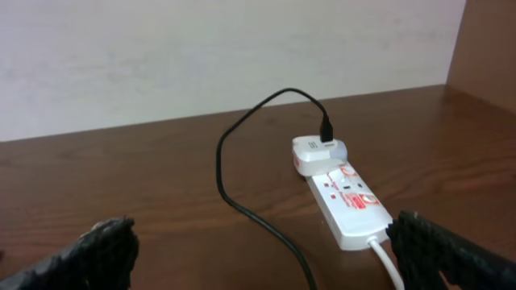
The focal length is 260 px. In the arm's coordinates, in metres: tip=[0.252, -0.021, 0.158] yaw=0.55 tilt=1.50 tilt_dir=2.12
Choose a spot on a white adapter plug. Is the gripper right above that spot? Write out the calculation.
White adapter plug: pixel (316, 153)
Where the gripper would land: below the image
Offset right in the image ~ 0.068 m
Offset up in the image ~ 0.221 m
Image right, in the arm's axes = (cos(yaw), sin(yaw)) = (cos(0.55), sin(0.55)) = (0.853, 0.523)
Image up, in the arm's axes = (-sin(yaw), cos(yaw)) = (-0.523, 0.853)
Move = offset right * image right + offset up * image up = 0.068 * (0.853, 0.523) + 0.221 * (-0.523, 0.853) = (-0.058, 0.224) m
New position = tip + move = (0.252, -0.021) + (-0.058, 0.224) = (0.194, 0.203) m
Length of the move = sqrt((-0.058)**2 + 0.224**2) = 0.231 m
Lined up (within 0.02 m)? 0.231 >= 0.02, so no
